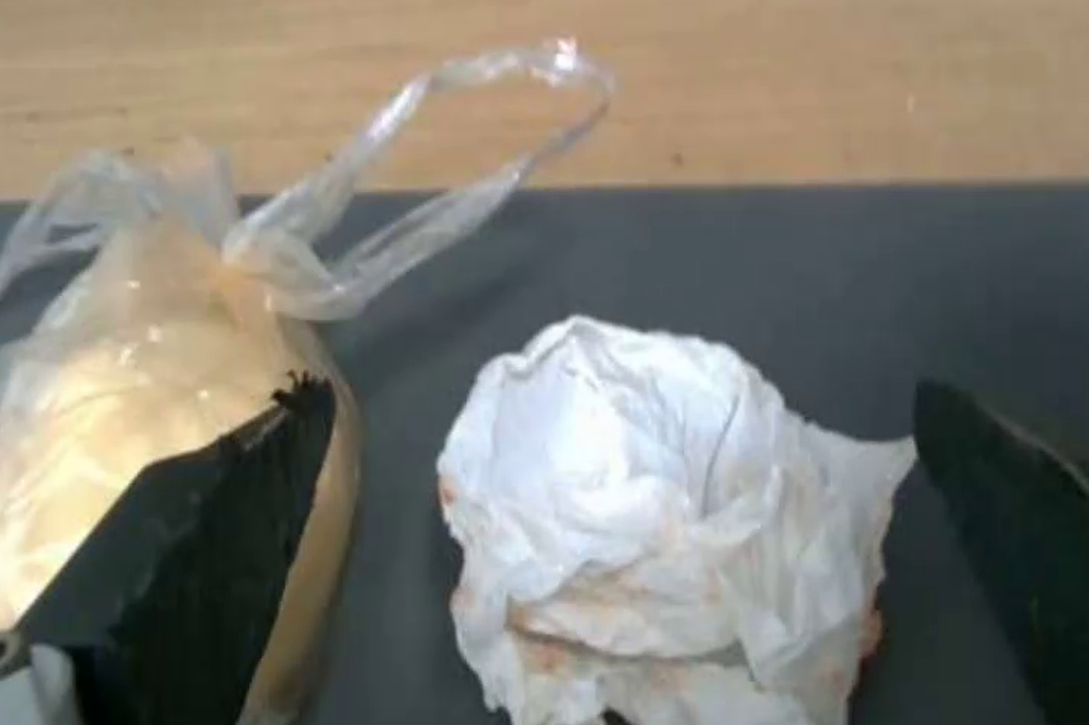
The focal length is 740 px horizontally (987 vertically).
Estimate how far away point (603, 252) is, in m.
0.206
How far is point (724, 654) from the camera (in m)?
0.125
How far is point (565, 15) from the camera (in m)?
0.277
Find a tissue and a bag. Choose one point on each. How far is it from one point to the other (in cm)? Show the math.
Tissue: pixel (668, 538), depth ≈ 13.2 cm
Bag: pixel (175, 334), depth ≈ 14.4 cm
Offset in the image plane ≈ 9.9 cm
Depth offset = 14.4 - 13.2 = 1.2 cm
Distance = √(offset in the image plane² + depth offset²) = √(9.9² + 1.2²) = 10.0 cm
